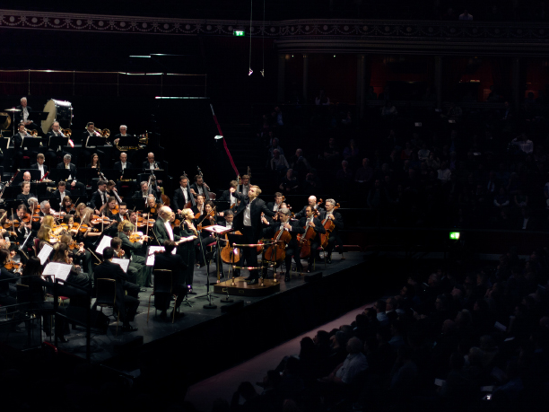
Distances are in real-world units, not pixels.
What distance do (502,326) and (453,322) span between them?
1.50 metres

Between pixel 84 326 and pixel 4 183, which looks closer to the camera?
pixel 84 326

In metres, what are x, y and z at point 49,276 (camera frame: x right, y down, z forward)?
(-2.88, 0.90, 10.44)

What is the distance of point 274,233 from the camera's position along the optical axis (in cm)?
1427

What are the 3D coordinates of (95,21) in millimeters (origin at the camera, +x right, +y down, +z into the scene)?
(-4956, -5125, 22508)

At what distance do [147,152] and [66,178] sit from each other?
4.09 meters

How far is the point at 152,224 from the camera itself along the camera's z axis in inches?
537

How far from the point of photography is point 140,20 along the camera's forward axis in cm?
2270

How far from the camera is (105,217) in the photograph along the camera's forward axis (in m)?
13.5

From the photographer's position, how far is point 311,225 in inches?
577

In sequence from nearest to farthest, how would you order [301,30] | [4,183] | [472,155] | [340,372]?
[340,372], [4,183], [472,155], [301,30]

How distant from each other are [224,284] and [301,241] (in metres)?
2.09

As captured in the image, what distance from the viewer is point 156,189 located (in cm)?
1632

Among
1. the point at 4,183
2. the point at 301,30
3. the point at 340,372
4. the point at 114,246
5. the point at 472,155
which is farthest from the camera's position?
the point at 301,30

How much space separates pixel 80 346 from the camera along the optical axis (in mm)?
10710

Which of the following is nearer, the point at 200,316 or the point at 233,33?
the point at 200,316

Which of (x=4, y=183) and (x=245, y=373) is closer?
(x=245, y=373)

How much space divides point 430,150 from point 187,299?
28.6 ft

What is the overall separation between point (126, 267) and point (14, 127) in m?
7.54

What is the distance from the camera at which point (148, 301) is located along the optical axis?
12.6 meters

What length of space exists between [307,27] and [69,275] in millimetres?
13534

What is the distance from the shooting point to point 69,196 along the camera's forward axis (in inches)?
599

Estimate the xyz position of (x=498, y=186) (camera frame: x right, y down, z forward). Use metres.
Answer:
(5.12, -0.45, 18.14)
